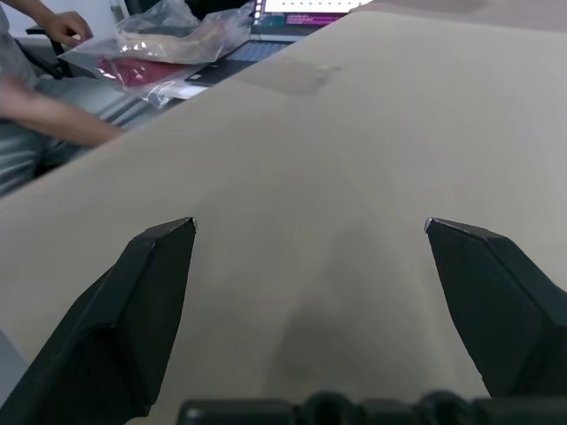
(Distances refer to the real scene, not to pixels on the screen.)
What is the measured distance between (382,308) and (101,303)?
8.0 centimetres

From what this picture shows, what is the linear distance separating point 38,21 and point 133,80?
1.052 ft

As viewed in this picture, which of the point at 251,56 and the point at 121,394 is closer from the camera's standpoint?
the point at 121,394

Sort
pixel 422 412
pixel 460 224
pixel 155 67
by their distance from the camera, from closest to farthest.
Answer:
1. pixel 422 412
2. pixel 460 224
3. pixel 155 67

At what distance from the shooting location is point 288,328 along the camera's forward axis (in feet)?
0.35

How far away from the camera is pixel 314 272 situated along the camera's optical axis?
0.12m

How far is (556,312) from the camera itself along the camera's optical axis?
59 millimetres

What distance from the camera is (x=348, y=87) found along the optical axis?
0.765 feet

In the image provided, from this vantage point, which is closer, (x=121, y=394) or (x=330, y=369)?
(x=121, y=394)

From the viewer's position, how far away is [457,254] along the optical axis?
86mm

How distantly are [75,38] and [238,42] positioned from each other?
36.2cm

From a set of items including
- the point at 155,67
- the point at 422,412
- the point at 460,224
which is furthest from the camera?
the point at 155,67

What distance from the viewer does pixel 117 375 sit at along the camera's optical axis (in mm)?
64

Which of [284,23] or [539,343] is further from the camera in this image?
[284,23]

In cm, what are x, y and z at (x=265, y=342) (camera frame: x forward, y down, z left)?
(10.4, 3.9, 0.5)

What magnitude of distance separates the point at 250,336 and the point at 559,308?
76mm

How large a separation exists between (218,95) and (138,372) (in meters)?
0.21

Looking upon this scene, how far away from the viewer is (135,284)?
6.5 cm

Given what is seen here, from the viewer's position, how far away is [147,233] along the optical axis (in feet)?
0.28

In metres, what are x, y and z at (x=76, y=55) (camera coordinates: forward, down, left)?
(0.680, -0.308, 0.400)

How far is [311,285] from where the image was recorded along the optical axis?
118 mm

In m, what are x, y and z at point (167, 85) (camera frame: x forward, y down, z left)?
(0.628, -0.229, 0.203)

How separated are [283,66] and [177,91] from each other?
0.40m
